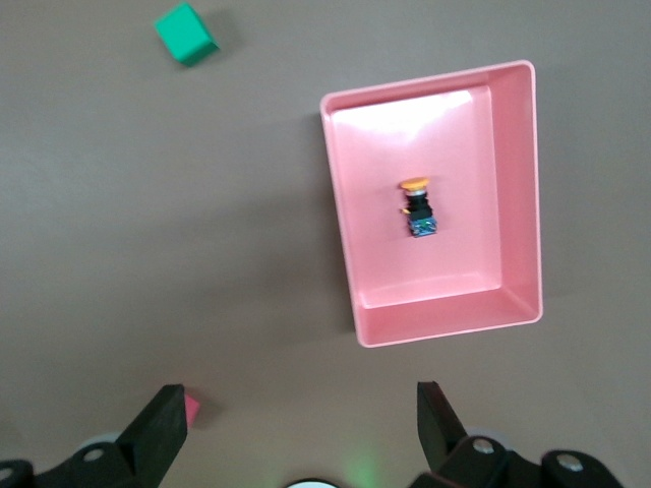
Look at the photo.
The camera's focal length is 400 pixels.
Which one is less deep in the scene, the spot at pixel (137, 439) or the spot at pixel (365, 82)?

spot at pixel (137, 439)

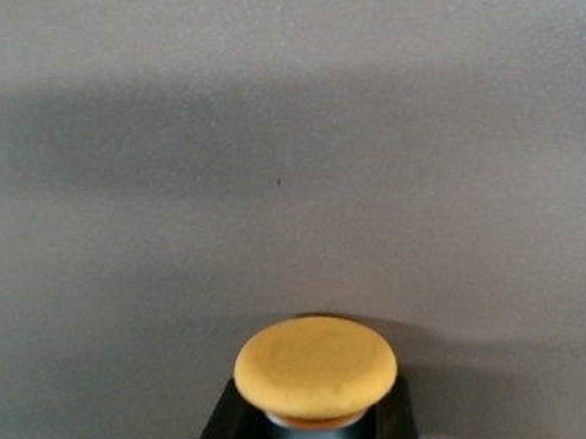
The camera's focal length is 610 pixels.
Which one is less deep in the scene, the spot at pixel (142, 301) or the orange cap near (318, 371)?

orange cap near (318, 371)

